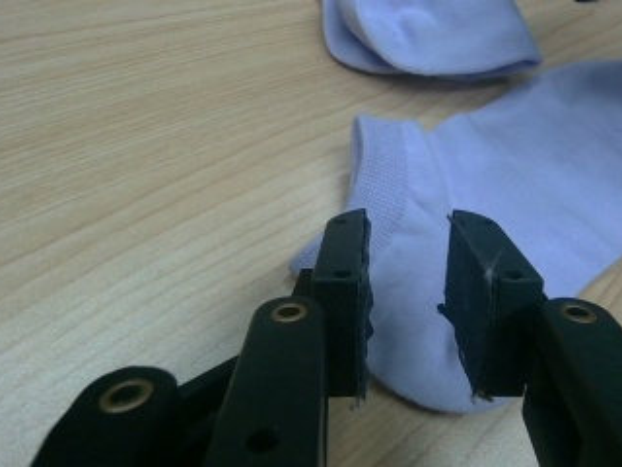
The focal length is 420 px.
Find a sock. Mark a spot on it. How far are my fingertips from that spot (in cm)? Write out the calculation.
Where the fingertips would meet: at (405, 261), depth ~ 11.4 cm
Sock: at (455, 39), depth ~ 18.1 cm
Forward = object depth - fingertip depth = 18.1 - 11.4 = 6.7 cm
Right of the fingertips ~ 2.8 cm
Down from the fingertips ~ -9.1 cm
Total distance = sqrt(forward**2 + right**2 + down**2) = sqrt(6.7**2 + 2.8**2 + (-9.1)**2) = 11.6 cm
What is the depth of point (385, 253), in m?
0.122
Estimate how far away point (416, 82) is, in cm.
18.9
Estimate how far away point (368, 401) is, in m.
0.112
